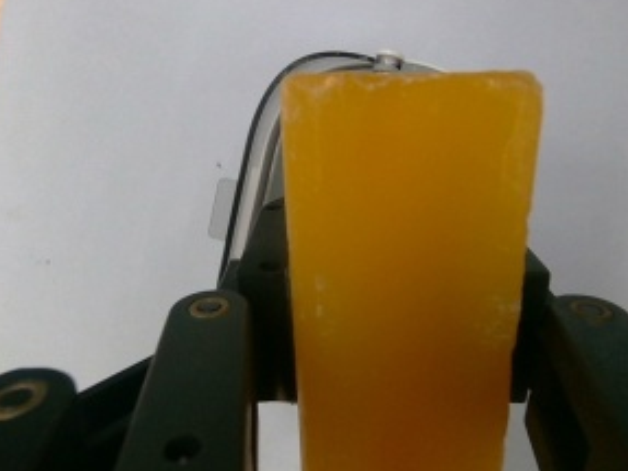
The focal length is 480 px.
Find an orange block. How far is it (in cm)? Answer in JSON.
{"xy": [408, 281], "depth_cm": 7.3}
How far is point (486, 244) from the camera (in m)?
0.07
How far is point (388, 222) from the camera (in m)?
0.07
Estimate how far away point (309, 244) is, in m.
0.07
